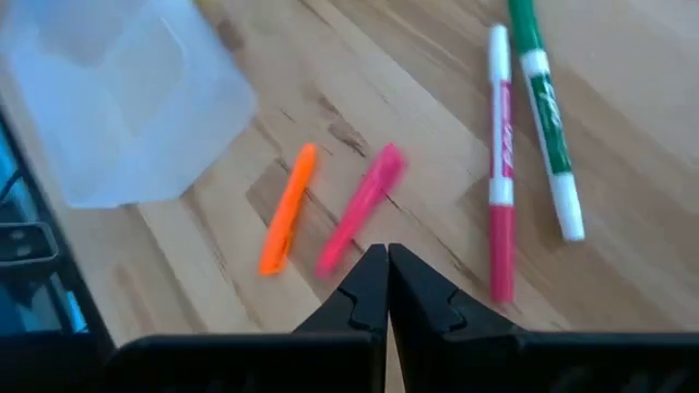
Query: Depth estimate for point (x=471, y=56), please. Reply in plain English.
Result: 0.188 m or so.
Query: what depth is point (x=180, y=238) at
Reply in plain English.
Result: 0.269 m or so.
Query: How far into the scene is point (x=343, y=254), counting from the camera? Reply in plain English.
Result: About 0.212 m from the camera.
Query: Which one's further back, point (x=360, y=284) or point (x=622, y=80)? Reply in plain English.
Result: Point (x=622, y=80) is further.
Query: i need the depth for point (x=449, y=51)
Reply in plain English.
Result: Around 0.193 m.
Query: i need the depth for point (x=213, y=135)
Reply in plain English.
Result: I'd say 0.234 m.
